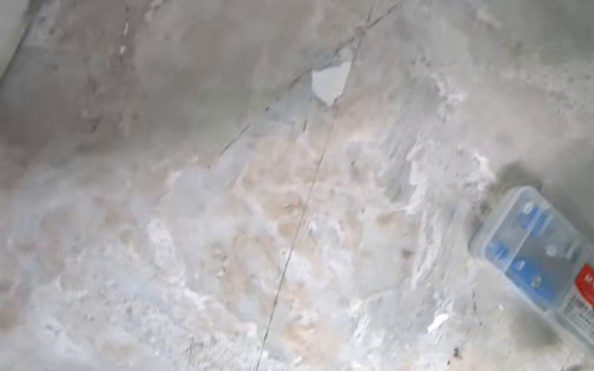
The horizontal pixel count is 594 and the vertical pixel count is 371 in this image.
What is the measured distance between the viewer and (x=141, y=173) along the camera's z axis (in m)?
0.232

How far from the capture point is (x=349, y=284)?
236 mm

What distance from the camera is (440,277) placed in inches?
9.38

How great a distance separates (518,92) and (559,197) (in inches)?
2.19

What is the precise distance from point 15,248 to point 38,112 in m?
0.047

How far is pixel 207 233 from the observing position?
9.16 inches

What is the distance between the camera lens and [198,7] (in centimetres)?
23.5

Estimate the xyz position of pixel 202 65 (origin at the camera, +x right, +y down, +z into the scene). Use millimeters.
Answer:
(-36, -47, 235)

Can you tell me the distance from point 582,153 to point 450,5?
101 millimetres

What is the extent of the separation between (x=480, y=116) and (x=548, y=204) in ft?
0.171

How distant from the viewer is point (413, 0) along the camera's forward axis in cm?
24.2

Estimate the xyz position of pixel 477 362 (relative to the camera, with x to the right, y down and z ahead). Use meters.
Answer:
(0.085, 0.079, 0.238)

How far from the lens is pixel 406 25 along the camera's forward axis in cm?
24.1

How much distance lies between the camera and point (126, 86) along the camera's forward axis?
23.3 cm

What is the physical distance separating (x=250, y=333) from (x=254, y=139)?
2.93 inches

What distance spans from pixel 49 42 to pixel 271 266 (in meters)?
0.116

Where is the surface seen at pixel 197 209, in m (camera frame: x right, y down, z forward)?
(-0.036, 0.008, 0.233)

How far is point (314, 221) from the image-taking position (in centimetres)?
23.5
